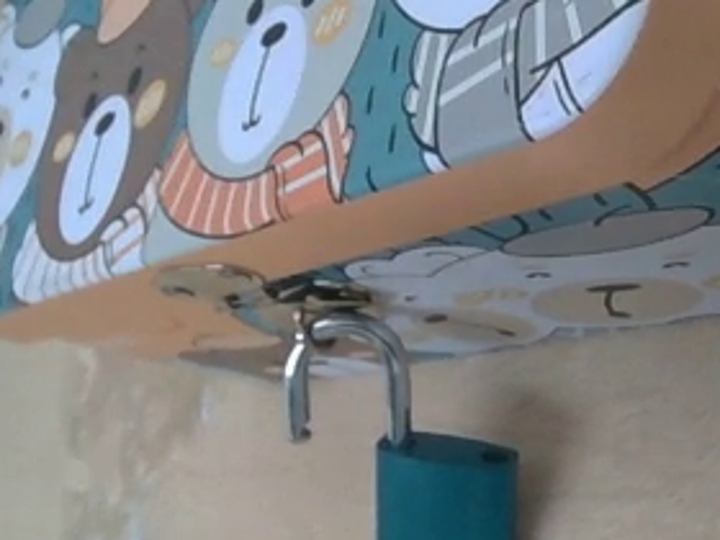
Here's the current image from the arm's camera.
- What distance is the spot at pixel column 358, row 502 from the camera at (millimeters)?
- 215 millimeters.
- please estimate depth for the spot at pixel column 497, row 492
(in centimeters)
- That's 16.8 centimeters.
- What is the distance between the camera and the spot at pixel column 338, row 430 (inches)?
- I'd estimate 8.9 inches.
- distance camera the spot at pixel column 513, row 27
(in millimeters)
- The spot at pixel column 513, row 27 sits about 105 millimeters away.
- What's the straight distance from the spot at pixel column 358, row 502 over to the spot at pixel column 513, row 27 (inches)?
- Around 5.3 inches.
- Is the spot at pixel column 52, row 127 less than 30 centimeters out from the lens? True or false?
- true
